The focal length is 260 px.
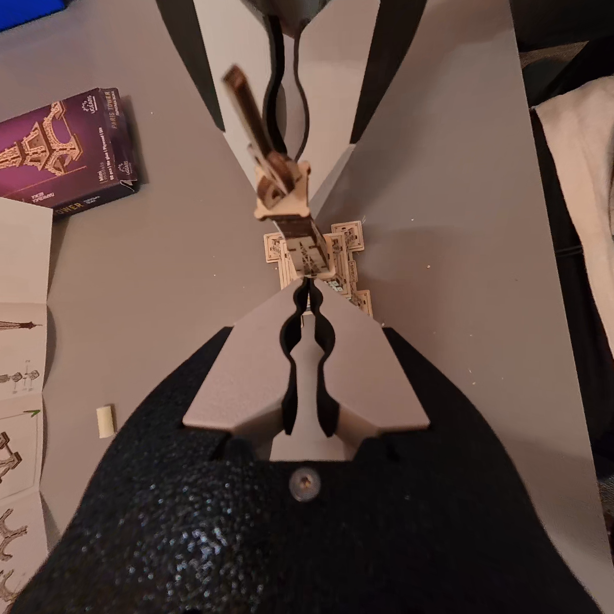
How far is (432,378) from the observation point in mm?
78

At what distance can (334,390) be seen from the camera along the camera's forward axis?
7.3cm

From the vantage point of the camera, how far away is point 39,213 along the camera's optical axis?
224 millimetres

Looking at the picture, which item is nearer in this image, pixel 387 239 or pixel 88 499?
pixel 88 499

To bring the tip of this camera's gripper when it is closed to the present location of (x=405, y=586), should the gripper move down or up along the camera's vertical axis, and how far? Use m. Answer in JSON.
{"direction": "down", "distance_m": 0.056}

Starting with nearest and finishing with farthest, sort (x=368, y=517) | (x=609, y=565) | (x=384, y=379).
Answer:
(x=368, y=517), (x=384, y=379), (x=609, y=565)

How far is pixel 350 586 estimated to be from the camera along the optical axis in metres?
0.039

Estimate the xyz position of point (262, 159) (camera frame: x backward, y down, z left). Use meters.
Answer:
(-0.068, -0.039, 0.012)

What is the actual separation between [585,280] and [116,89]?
47.3 centimetres

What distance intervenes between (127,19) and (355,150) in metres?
0.258

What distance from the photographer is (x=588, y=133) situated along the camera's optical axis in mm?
259

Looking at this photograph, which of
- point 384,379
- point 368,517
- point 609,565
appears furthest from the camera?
point 609,565

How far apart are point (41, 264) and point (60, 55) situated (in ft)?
0.683

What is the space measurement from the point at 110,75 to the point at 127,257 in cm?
17.7

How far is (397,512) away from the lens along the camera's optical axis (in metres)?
0.046

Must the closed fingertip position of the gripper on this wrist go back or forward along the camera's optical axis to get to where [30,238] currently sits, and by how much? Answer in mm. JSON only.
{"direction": "forward", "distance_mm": 72}

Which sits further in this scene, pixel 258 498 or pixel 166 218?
pixel 166 218

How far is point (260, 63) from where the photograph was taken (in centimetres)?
9.7

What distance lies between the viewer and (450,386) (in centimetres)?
7.5

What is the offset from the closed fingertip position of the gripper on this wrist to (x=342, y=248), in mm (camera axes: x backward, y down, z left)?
(-41, -29, -26)

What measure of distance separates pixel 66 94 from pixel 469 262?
1.330ft

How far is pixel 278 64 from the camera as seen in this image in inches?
3.87

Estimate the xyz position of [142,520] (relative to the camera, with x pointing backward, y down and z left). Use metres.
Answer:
(-0.045, 0.037, 0.029)

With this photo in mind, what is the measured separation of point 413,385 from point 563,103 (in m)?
0.404

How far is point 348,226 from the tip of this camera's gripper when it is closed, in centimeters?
8.9

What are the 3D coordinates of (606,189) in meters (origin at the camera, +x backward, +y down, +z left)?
(-0.247, -0.113, -0.287)

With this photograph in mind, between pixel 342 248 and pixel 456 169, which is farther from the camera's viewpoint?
pixel 456 169
